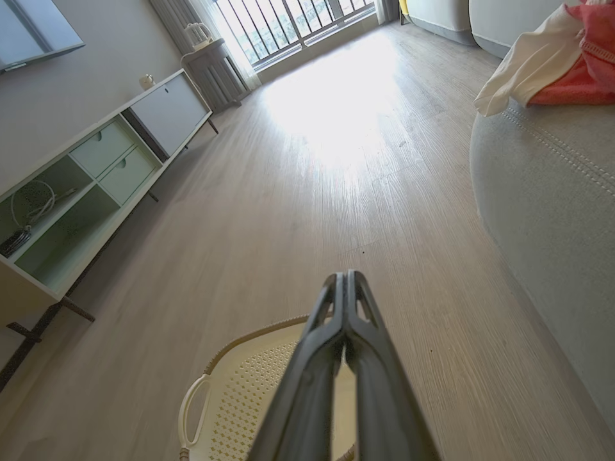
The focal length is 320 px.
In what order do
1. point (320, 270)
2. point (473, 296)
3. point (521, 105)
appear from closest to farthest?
point (521, 105) → point (473, 296) → point (320, 270)

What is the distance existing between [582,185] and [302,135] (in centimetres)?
154.5

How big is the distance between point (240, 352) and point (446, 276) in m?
0.424

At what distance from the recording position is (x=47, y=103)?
6.040 ft

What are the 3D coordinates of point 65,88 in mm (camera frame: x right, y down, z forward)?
(-1418, -838, 1967)

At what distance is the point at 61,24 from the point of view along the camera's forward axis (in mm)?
2045

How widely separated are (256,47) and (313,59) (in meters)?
0.621

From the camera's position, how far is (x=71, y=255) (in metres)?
1.329

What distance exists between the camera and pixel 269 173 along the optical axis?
4.982 feet

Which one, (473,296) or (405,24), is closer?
(473,296)

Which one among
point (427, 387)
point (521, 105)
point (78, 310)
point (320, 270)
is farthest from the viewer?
point (78, 310)

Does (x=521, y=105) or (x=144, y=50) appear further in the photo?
(x=144, y=50)

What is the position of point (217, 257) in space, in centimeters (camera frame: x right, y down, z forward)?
(-31.8, 9.6, 117.3)

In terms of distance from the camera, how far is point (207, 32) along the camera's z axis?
2.995 m

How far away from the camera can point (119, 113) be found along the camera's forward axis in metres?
1.668

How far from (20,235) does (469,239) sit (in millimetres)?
1459

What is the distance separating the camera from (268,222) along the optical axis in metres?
1.175

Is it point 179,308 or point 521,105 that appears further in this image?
point 179,308

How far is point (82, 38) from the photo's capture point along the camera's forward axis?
2219 mm

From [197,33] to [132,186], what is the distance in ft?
6.778

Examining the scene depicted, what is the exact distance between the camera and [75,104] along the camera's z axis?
1.985m

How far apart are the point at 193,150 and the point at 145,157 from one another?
0.838m

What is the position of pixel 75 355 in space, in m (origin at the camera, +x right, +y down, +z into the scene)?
(-0.795, 0.431, 1.158)
